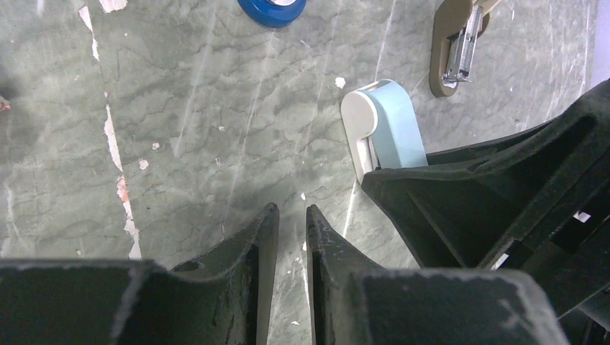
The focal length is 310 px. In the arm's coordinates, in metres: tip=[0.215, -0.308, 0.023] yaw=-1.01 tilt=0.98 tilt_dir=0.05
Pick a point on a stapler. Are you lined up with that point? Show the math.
Stapler: pixel (378, 113)
Spot straight below the gripper: (274, 205)
Offset right in the picture ≈ 0.045 m
Offset up in the picture ≈ 0.049 m
Picture right, in the arm's axes = (cos(yaw), sin(yaw)) = (cos(-1.01), sin(-1.01)) = (0.532, -0.847)
Picture up, in the arm's axes = (-sin(yaw), cos(yaw)) = (0.847, 0.532)
Move = offset right · picture right + offset up · picture up = 0.045 · (0.532, -0.847) + 0.049 · (0.847, 0.532) = (0.065, -0.012) m
New position = tip + move = (0.215, -0.308) + (0.065, -0.012) = (0.280, -0.320) m
Length of the move = √(0.065² + (-0.012)²) = 0.066 m
Lined up (within 0.02 m)? 0.066 ≥ 0.02, so no
